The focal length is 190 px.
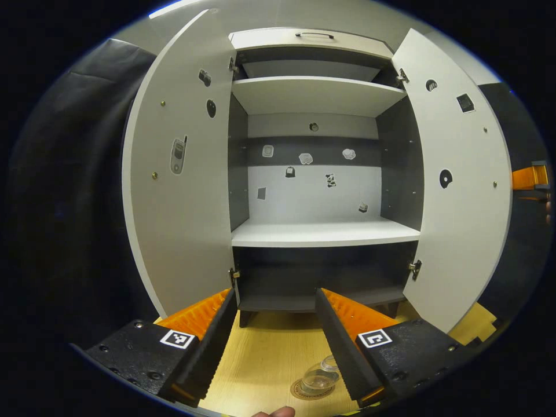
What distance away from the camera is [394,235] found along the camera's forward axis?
0.377m

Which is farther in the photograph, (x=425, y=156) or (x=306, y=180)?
(x=306, y=180)

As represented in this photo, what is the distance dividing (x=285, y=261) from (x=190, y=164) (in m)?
0.531

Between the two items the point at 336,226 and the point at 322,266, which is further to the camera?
the point at 322,266

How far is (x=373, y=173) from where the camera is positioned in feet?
2.046

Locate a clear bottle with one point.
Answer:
(319, 378)

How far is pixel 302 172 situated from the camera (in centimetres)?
63.1

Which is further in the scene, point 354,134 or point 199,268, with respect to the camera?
point 354,134

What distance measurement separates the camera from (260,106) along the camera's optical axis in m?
0.530

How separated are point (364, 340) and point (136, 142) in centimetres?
23.4

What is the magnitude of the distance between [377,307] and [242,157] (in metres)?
0.731

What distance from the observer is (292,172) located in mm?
632

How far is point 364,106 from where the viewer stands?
495 mm

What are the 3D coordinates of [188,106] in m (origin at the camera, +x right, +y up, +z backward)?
(-0.125, 0.163, -0.201)

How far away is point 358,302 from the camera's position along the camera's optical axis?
392 millimetres

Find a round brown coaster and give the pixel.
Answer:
(301, 395)

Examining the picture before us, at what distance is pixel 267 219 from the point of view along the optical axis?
64.7 cm

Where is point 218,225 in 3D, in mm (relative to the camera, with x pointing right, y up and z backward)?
(-110, -35, -326)

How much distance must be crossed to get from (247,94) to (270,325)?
2.589 ft

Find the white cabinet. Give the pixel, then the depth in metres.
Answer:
(322, 232), 0.446 metres
